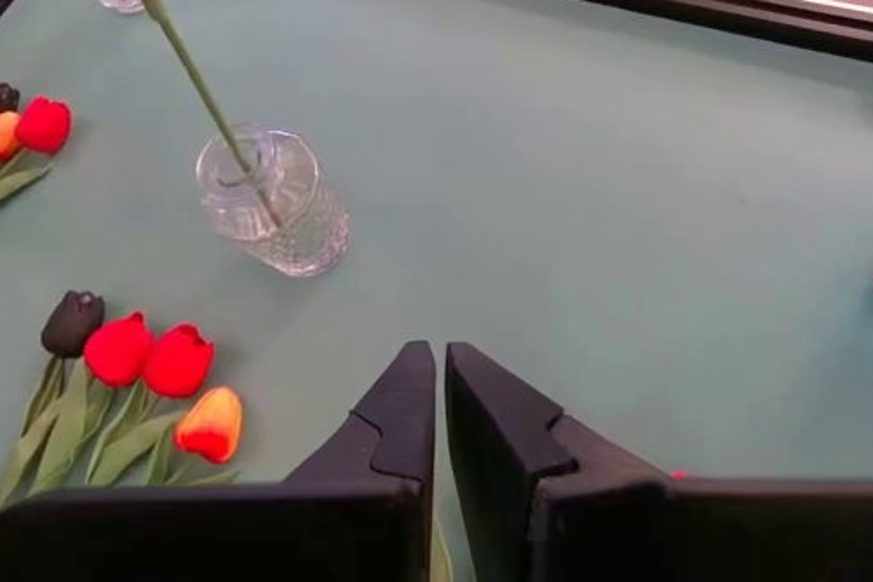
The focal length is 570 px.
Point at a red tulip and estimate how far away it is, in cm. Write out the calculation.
Pixel: (180, 361)
Edges: (163, 394), (196, 327)
Span in the image = sqrt((196 - 163)^2 + (394 - 327)^2) = 75 px
Actual span: about 4.5 cm
Depth = focal length * actual span / span in the image = 570 * 4.5 / 75 = 34.2 cm
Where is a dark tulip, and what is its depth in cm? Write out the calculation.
Pixel: (75, 319)
Edges: (53, 353), (93, 295)
Span in the image = sqrt((93 - 53)^2 + (353 - 295)^2) = 70 px
Actual span: about 4.4 cm
Depth = focal length * actual span / span in the image = 570 * 4.4 / 70 = 35.8 cm
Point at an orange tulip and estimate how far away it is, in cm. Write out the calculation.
Pixel: (206, 431)
Edges: (199, 453), (226, 387)
Span in the image = sqrt((226 - 199)^2 + (453 - 387)^2) = 71 px
Actual span: about 3.9 cm
Depth = focal length * actual span / span in the image = 570 * 3.9 / 71 = 31.3 cm
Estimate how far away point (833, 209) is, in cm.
29.9
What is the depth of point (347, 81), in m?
0.42
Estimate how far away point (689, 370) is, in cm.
28.9
